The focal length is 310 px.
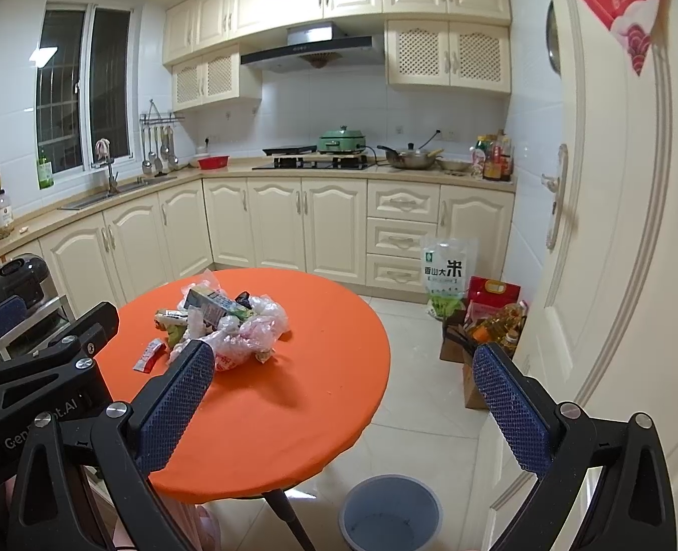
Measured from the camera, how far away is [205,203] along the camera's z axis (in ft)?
7.221

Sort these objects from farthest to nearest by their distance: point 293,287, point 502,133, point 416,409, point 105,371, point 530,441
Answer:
point 502,133, point 416,409, point 293,287, point 105,371, point 530,441

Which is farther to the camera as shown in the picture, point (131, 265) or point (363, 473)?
point (131, 265)

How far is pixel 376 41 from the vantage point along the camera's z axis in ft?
5.041

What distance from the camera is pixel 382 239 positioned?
1.849 metres

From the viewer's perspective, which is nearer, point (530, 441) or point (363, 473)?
point (530, 441)

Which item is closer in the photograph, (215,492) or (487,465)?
(215,492)

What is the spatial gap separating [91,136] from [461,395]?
3191 mm

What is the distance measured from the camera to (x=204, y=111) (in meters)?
2.624

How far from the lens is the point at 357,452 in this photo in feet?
3.386

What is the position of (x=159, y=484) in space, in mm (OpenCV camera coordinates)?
(-211, 250, 256)

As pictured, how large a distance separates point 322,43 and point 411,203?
1198 mm

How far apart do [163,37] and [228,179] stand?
196.6 cm

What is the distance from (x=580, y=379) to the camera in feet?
1.184

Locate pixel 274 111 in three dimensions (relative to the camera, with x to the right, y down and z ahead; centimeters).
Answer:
(-57.1, -142.5, 239.3)

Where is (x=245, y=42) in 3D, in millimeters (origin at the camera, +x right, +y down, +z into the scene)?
(-794, -1928, 1953)

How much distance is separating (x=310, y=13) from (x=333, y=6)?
0.594 feet

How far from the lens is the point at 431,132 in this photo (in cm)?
201.3

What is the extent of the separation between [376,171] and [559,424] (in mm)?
1786

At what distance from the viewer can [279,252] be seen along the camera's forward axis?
84.73 inches

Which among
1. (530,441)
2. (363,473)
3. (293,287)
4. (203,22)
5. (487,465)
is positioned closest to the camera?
(530,441)

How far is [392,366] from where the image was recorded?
1.455 metres

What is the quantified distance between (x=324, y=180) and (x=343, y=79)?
0.994 m
